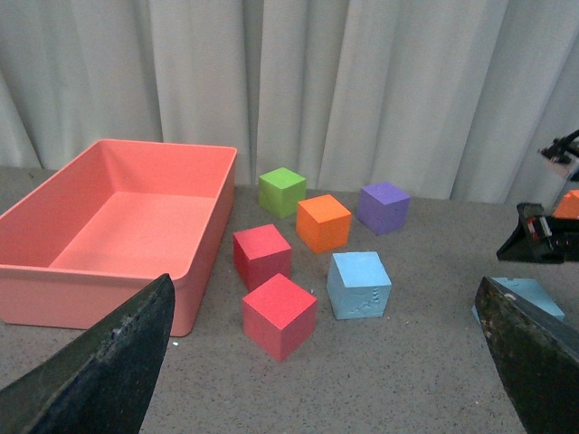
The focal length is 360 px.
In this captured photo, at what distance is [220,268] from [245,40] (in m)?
0.383

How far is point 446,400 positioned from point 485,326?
0.332 metres

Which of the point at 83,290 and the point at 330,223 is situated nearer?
the point at 83,290

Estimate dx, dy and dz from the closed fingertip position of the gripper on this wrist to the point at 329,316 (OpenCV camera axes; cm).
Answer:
(4.1, 10.0, 35.3)

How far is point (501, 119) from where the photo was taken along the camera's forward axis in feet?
2.101

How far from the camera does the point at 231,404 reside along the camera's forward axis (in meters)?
0.352

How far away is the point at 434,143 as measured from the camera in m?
0.657

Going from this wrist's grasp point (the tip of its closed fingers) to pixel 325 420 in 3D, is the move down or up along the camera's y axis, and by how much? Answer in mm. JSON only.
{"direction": "down", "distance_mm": 172}

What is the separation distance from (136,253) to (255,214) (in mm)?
208

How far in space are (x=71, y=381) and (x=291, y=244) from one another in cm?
51.2

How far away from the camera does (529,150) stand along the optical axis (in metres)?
0.672

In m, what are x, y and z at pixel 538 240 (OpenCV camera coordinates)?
(0.249, 0.019, 0.356)

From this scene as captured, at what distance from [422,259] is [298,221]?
20.2 cm

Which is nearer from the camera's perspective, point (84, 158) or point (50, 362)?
point (50, 362)

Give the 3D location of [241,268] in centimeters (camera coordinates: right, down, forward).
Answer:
(-6.4, 6.2, 48.7)

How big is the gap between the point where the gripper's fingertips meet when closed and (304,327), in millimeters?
317

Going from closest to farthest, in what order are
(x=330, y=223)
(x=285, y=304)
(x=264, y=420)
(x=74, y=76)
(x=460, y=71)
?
1. (x=264, y=420)
2. (x=285, y=304)
3. (x=330, y=223)
4. (x=460, y=71)
5. (x=74, y=76)

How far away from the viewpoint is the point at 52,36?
0.617 meters

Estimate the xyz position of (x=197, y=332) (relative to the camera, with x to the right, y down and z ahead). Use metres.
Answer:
(-0.107, 0.129, 0.421)

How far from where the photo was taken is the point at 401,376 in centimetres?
38.9

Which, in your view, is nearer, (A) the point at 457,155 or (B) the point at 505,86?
(B) the point at 505,86

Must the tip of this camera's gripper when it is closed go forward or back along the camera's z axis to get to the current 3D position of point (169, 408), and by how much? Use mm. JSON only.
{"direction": "forward", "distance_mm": 243}

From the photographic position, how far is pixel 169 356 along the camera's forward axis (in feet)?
1.284

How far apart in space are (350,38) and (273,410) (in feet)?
1.733

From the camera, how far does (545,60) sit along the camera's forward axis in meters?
0.574

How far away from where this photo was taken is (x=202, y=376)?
1.228 ft

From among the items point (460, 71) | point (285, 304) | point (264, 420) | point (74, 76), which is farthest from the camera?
point (74, 76)
